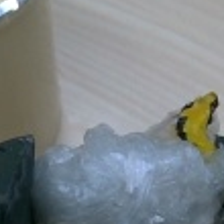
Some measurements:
Query: What's the z-distance of the spot at pixel 184,13 from the camera?
1) 151 mm
2) 326 mm
3) 706 mm
Result: 2)
Query: Estimate depth: the spot at pixel 110,90.
1) 510 mm
2) 285 mm
Result: 2)
Query: How far back from the lens is the spot at pixel 143,94?
1) 35 mm
2) 141 mm
3) 70 mm
4) 284 mm
Result: 4)
Query: Find the distance between the spot at pixel 184,13 and the spot at pixel 143,94.
1) 47 mm
2) 136 mm
3) 27 mm
4) 80 mm
Result: 4)
